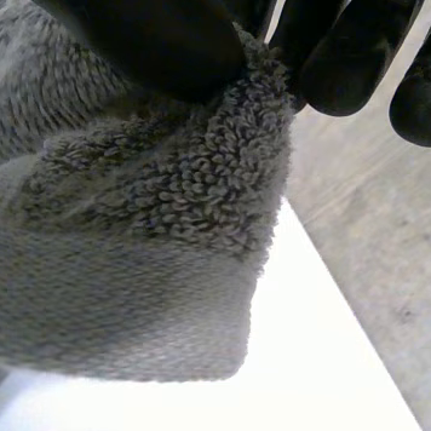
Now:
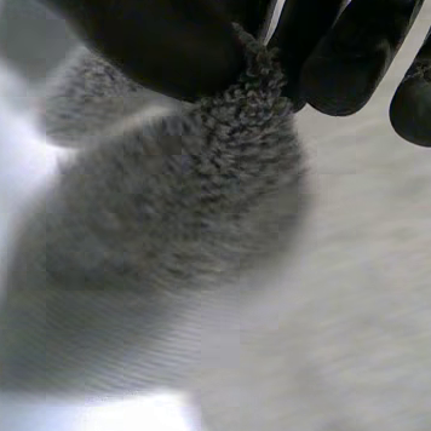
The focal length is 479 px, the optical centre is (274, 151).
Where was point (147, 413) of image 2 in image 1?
[365, 388]
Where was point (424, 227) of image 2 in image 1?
out of view
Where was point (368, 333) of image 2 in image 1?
out of view
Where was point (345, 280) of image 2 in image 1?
out of view
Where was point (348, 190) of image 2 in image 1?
out of view
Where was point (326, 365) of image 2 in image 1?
out of view
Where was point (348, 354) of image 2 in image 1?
out of view
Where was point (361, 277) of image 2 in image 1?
out of view
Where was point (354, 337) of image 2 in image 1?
out of view
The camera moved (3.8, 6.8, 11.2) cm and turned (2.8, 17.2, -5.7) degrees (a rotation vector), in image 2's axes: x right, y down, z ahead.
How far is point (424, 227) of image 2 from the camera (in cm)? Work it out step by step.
Same point in image 1: out of view, so can't triangulate
Estimated depth ≈ 57.0 cm
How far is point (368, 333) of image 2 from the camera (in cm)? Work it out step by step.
Same point in image 1: out of view, so can't triangulate
Estimated depth ≈ 56.3 cm
